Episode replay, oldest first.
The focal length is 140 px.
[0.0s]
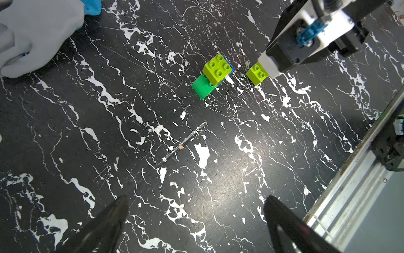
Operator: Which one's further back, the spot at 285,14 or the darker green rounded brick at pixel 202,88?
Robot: the darker green rounded brick at pixel 202,88
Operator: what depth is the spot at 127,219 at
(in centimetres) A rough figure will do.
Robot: roughly 22 cm
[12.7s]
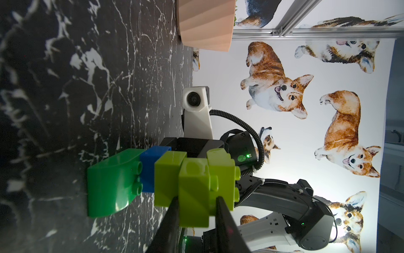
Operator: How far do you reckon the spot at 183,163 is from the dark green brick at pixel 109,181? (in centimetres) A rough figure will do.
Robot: roughly 5 cm
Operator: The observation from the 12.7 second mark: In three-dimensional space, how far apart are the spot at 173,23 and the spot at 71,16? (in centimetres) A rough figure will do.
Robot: roughly 25 cm
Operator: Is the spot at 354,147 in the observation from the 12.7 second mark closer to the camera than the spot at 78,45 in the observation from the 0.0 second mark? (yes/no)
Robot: no
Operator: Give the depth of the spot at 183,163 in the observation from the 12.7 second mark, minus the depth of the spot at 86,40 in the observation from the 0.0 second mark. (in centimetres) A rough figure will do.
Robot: -13 cm
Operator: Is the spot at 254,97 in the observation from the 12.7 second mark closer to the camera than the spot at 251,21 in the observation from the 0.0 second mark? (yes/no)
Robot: no
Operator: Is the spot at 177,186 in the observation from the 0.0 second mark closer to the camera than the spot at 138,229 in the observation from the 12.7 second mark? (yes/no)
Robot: no
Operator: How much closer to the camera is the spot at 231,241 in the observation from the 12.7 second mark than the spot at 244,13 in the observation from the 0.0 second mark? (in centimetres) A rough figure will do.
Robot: 24 cm
